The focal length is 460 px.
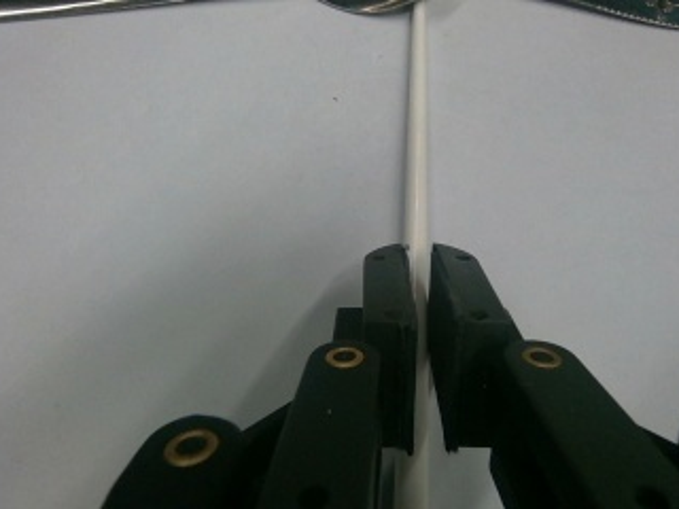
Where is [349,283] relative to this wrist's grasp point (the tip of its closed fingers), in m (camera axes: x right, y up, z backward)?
(-0.017, -0.001, -0.003)

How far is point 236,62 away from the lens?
5.76 inches

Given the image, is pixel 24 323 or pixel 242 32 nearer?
pixel 24 323

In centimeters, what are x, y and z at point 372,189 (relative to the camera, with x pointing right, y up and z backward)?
(0.9, 1.8, -12.7)

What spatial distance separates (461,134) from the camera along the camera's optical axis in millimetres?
137

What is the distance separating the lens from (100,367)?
4.12 inches

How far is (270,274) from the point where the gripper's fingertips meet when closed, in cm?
3.6

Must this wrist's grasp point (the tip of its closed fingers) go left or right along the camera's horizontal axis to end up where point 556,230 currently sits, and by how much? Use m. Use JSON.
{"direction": "right", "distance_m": 0.041}

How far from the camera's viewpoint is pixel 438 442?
87mm

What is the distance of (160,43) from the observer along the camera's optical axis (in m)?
0.149

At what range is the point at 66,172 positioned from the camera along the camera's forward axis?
127 millimetres

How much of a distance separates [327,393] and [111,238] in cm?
8.2

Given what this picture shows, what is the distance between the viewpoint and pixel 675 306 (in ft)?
0.375

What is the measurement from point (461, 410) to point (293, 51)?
124mm

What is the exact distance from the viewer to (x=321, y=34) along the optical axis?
0.503 feet

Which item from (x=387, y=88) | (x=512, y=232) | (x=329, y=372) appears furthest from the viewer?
(x=387, y=88)

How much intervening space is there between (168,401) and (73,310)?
3.2 centimetres

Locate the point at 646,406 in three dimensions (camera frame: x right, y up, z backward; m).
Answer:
(0.073, -0.036, -0.103)

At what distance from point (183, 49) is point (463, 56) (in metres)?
0.091

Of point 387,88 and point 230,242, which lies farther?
point 387,88

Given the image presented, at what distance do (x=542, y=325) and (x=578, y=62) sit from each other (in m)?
0.100

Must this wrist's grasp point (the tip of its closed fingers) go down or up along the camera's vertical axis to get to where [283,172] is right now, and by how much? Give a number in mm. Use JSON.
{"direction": "up", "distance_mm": 29}

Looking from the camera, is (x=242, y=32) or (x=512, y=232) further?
(x=242, y=32)

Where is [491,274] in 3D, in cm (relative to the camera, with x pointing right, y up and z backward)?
(4.0, -0.5, -11.7)

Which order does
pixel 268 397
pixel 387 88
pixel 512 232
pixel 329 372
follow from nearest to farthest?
pixel 329 372, pixel 268 397, pixel 512 232, pixel 387 88

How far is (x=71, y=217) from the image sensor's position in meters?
0.121
